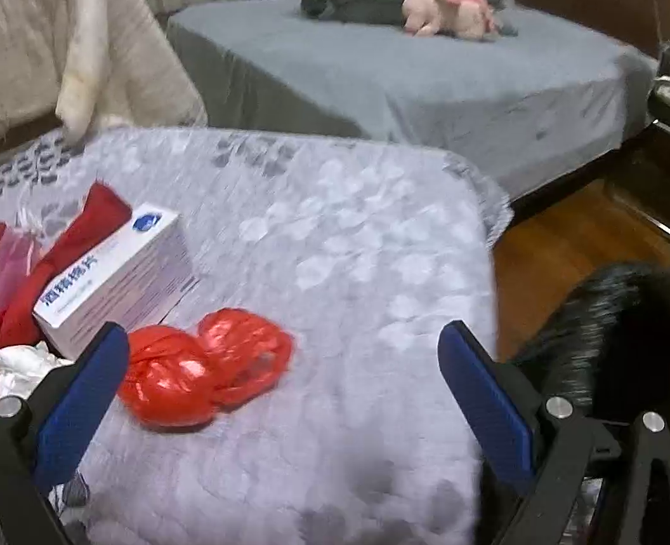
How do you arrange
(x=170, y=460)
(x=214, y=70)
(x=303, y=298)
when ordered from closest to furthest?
(x=170, y=460) < (x=303, y=298) < (x=214, y=70)

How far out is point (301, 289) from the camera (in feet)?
0.807

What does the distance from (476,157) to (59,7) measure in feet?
2.611

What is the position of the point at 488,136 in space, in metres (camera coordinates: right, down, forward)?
(0.329, -0.272, 0.736)

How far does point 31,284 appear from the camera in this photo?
161mm

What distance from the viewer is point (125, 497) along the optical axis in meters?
0.146

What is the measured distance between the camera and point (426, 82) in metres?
0.636

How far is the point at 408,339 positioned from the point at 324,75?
616 mm

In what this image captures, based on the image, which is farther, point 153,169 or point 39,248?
point 153,169

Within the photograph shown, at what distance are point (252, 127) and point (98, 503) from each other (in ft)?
3.185

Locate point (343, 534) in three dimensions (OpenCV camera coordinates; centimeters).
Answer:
(0.8, 11.6, 14.3)

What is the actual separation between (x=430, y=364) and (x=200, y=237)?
187 mm

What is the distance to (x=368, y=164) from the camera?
0.349m

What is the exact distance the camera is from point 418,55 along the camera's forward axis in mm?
785

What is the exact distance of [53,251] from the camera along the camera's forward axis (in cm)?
17.1

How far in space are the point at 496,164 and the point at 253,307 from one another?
2.445 feet

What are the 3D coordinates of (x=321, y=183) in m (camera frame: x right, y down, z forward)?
(-0.011, -0.076, 0.329)

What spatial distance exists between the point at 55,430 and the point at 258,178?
29.8cm

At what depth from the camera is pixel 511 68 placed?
77.0cm

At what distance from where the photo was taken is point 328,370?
0.205m

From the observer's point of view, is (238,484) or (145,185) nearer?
(238,484)

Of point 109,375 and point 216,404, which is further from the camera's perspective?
point 216,404

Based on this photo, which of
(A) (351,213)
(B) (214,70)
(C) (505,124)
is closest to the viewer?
(A) (351,213)
